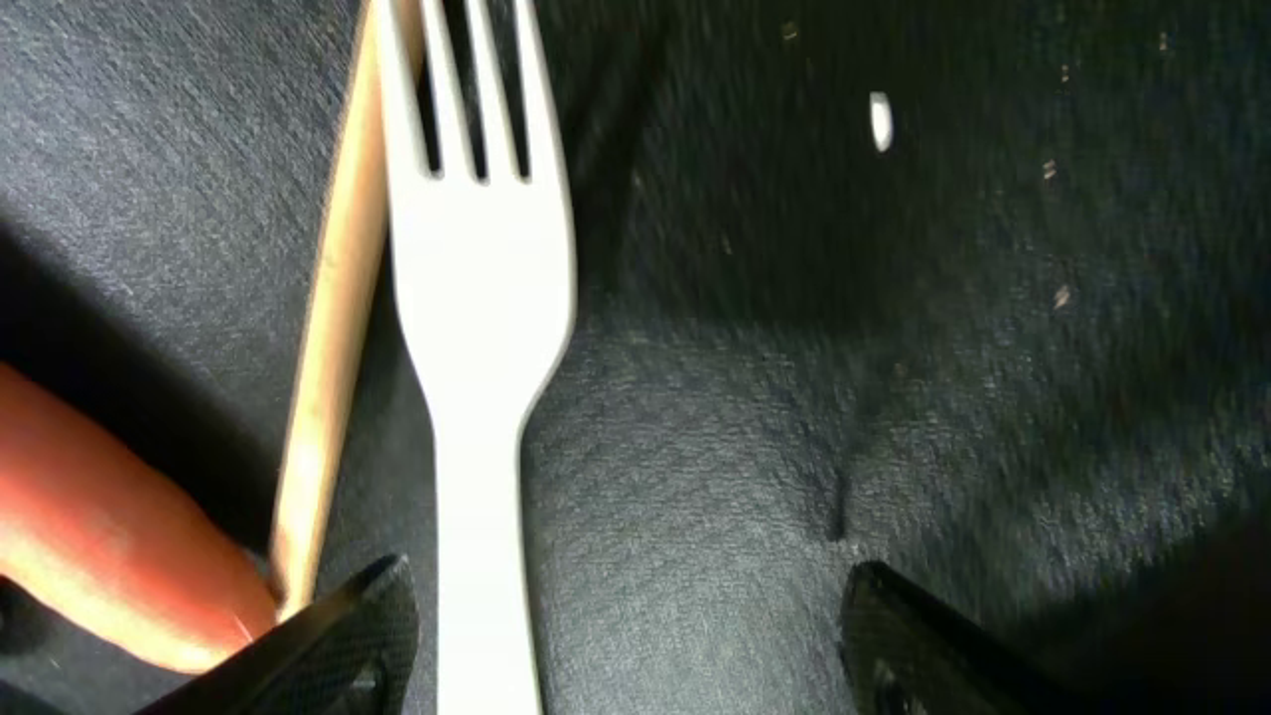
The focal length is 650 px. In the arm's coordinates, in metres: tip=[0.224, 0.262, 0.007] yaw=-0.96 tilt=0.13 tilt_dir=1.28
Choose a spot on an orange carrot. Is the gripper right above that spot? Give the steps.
Orange carrot: pixel (100, 537)
Going straight down, the gripper lands at: (637, 528)
Error right in the picture ≈ -0.081 m
Error up in the picture ≈ 0.007 m
Picture right, in the arm's axes = (cos(yaw), sin(yaw)) = (cos(-0.96), sin(-0.96)) = (0.574, -0.819)
Picture up, in the arm's axes = (-sin(yaw), cos(yaw)) = (0.819, 0.574)
Move = error right × picture right + error up × picture up = -0.081 × (0.574, -0.819) + 0.007 × (0.819, 0.574) = (-0.041, 0.070) m
Target = tip + move = (0.224, 0.262) + (-0.041, 0.070) = (0.183, 0.332) m
Distance to move = √((-0.041)² + 0.070²) = 0.081 m
Lined up (within 0.02 m)? 0.081 ≥ 0.02, so no
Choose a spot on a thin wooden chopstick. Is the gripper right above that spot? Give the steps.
Thin wooden chopstick: pixel (328, 338)
Going straight down, the gripper lands at: (637, 528)
Error right in the picture ≈ -0.046 m
Error up in the picture ≈ 0.035 m
Picture right, in the arm's axes = (cos(yaw), sin(yaw)) = (cos(-0.96), sin(-0.96)) = (0.574, -0.819)
Picture up, in the arm's axes = (-sin(yaw), cos(yaw)) = (0.819, 0.574)
Move = error right × picture right + error up × picture up = -0.046 × (0.574, -0.819) + 0.035 × (0.819, 0.574) = (0.002, 0.058) m
Target = tip + move = (0.224, 0.262) + (0.002, 0.058) = (0.226, 0.320) m
Distance to move = √(0.002² + 0.058²) = 0.058 m
Lined up (within 0.02 m)? 0.058 ≥ 0.02, so no
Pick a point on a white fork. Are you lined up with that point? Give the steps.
White fork: pixel (479, 298)
Going straight down, the gripper lands at: (637, 528)
Error right in the picture ≈ -0.022 m
Error up in the picture ≈ 0.041 m
Picture right, in the arm's axes = (cos(yaw), sin(yaw)) = (cos(-0.96), sin(-0.96)) = (0.574, -0.819)
Picture up, in the arm's axes = (-sin(yaw), cos(yaw)) = (0.819, 0.574)
Move = error right × picture right + error up × picture up = -0.022 × (0.574, -0.819) + 0.041 × (0.819, 0.574) = (0.021, 0.042) m
Target = tip + move = (0.224, 0.262) + (0.021, 0.042) = (0.245, 0.304) m
Distance to move = √(0.021² + 0.042²) = 0.047 m
Lined up (within 0.02 m)? 0.047 ≥ 0.02, so no
